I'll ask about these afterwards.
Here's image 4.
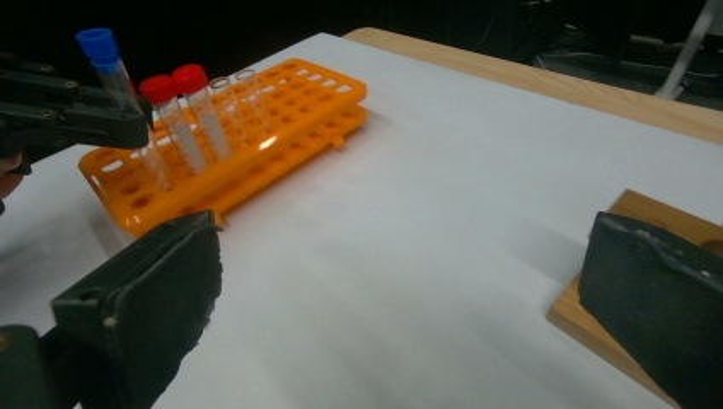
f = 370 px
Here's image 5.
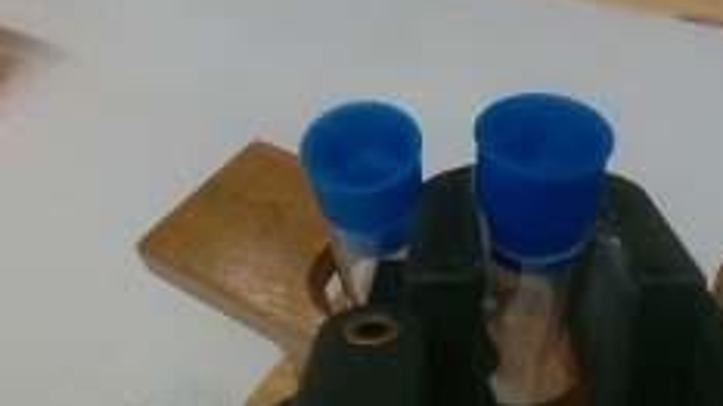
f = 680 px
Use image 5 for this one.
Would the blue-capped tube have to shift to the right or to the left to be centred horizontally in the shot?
left
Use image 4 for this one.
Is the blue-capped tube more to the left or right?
left
